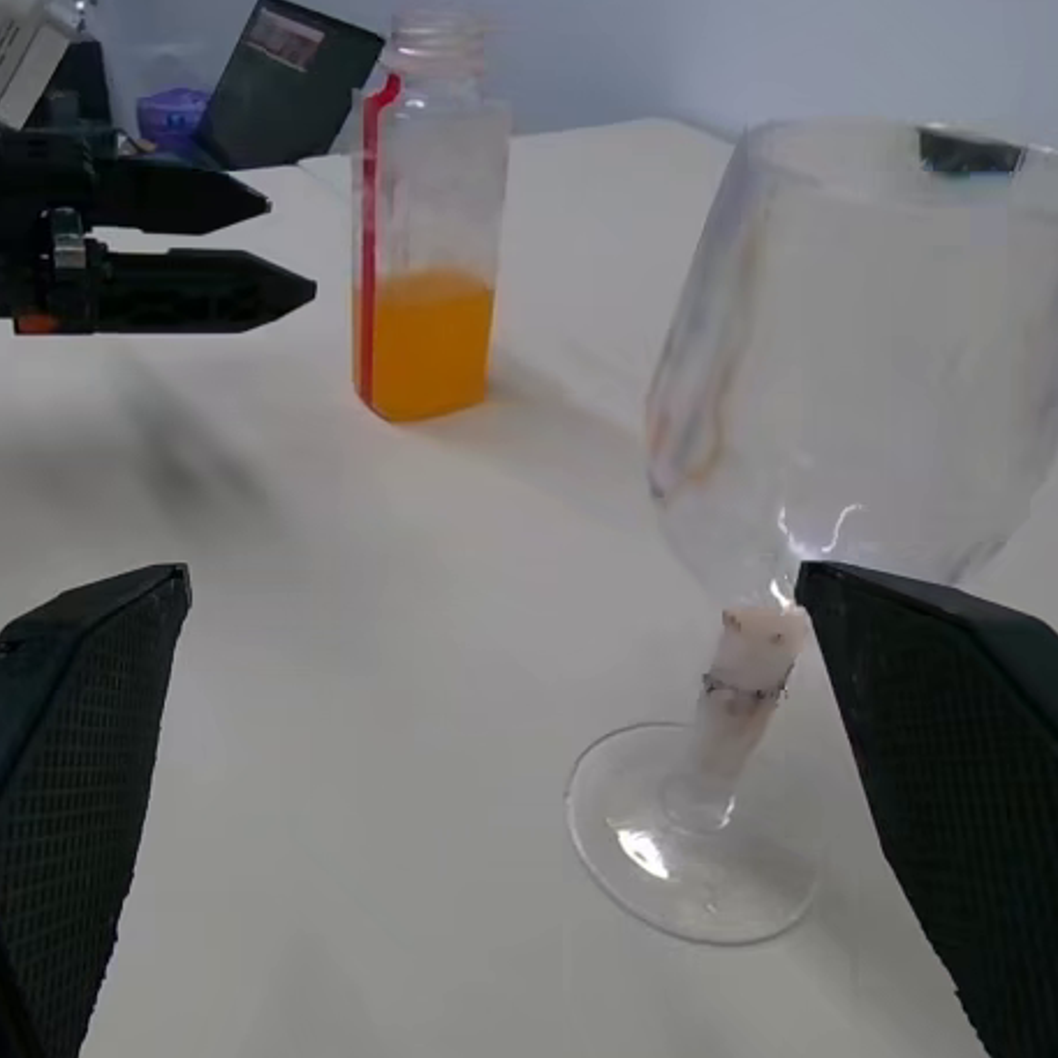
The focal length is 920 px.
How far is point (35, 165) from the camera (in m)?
0.30
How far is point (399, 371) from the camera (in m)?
0.40
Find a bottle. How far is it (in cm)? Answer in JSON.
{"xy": [431, 135], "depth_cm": 34.4}
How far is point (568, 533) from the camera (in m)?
0.35
